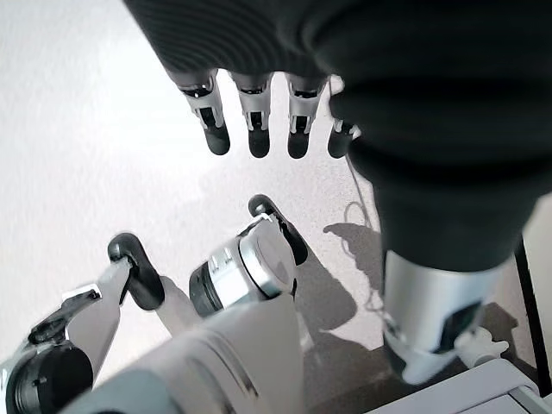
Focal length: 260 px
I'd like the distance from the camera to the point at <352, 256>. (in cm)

The depth is 64.6 cm.

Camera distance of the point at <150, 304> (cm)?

Estimated at 66.1 cm.

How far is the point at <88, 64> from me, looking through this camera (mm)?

Somewhere near 622 mm.

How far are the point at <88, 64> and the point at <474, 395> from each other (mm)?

About 1092 mm, straight-line.

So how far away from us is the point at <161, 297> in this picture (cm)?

Depth: 66.9 cm.

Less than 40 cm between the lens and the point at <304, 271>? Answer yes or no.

no

